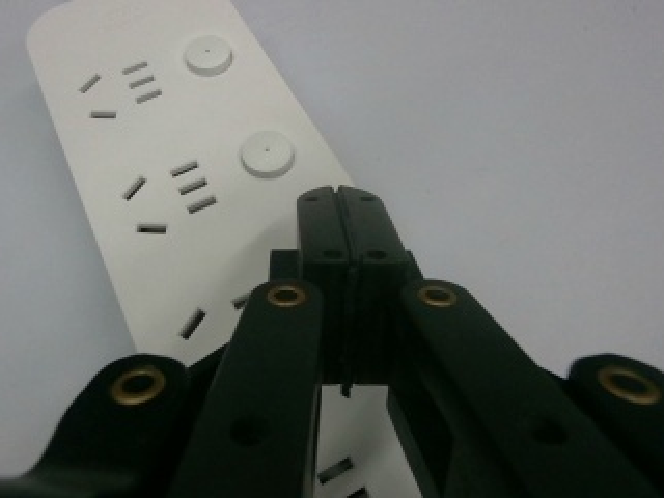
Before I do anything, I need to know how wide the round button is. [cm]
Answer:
1.4 cm
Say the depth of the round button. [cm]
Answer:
12.5 cm
